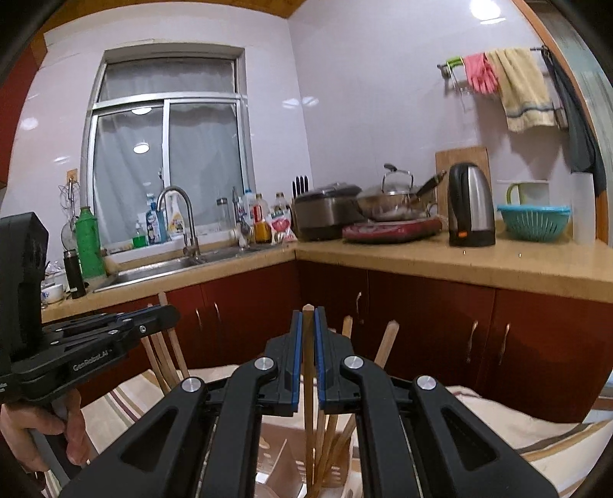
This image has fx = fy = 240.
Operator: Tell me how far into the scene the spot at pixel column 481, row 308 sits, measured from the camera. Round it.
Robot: 37 cm
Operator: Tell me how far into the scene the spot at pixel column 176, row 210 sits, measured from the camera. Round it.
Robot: 117 cm
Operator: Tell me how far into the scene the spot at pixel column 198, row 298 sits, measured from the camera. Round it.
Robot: 71 cm
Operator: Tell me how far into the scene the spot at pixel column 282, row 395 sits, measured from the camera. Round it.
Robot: 7 cm
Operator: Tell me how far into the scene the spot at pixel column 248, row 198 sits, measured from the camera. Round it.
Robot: 126 cm
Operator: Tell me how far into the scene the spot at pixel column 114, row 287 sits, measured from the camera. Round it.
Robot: 57 cm
